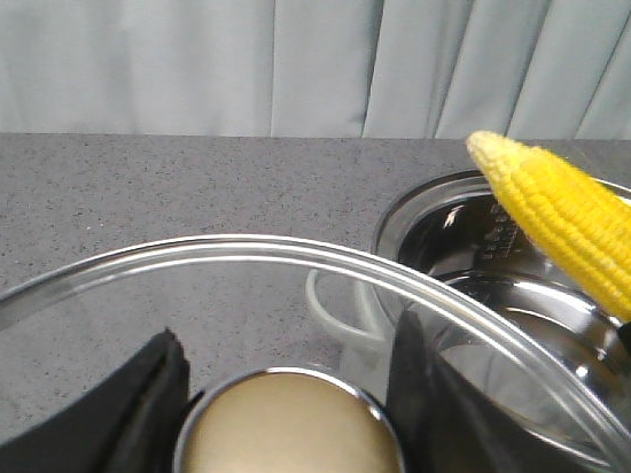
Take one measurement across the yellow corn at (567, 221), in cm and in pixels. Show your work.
Actual size ≈ 4.1 cm
Opposite edges: (543, 249), (600, 185)
Apparent size = √((600 - 543)² + (249 - 185)²) = 86 px
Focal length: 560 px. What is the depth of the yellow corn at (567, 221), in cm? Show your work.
Depth = focal length × actual size / apparent size = 560 × 4.1 / 86 = 26.7 cm
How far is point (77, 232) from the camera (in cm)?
53.7
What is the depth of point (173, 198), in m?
0.593
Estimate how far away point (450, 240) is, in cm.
40.8
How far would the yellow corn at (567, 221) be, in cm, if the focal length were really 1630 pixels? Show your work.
Depth = focal length × actual size / apparent size = 1630 × 4.1 / 86 = 77.7 cm
